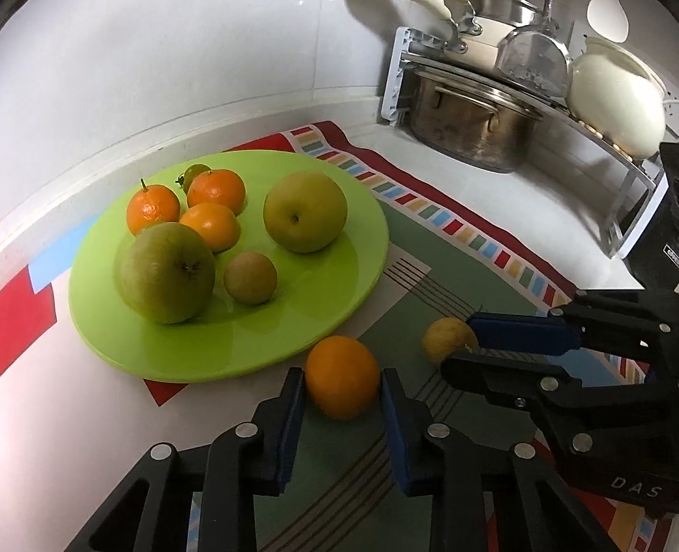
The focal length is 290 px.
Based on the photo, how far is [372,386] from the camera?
0.350 ft

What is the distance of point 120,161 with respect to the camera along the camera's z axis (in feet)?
0.622

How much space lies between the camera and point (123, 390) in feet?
0.359

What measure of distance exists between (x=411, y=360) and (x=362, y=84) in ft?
1.315

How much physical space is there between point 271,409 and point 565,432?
9.6 cm

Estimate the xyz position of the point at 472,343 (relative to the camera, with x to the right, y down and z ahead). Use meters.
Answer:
(0.062, 0.030, 0.122)

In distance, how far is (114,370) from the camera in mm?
115

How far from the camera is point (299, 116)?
310 millimetres

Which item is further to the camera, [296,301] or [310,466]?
[296,301]

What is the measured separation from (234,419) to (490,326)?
127mm

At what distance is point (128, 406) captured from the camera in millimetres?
105

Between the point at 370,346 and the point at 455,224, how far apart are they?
0.485 feet

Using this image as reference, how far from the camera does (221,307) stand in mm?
145

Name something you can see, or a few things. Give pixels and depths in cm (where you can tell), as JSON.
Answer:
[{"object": "cream-coloured pot", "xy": [617, 108]}, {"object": "patterned mat", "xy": [439, 245], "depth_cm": 21.0}, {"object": "white tiled wall", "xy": [179, 51]}, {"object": "small brown round fruit", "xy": [250, 278], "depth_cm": 13.6}, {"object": "green plate", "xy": [369, 245], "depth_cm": 17.3}, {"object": "large green apple", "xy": [168, 272], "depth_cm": 11.1}]

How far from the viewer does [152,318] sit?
0.116m

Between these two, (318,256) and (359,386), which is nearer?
(359,386)

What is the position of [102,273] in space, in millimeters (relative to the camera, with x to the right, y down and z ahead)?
(-152, -6, 141)

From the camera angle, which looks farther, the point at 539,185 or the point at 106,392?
the point at 539,185
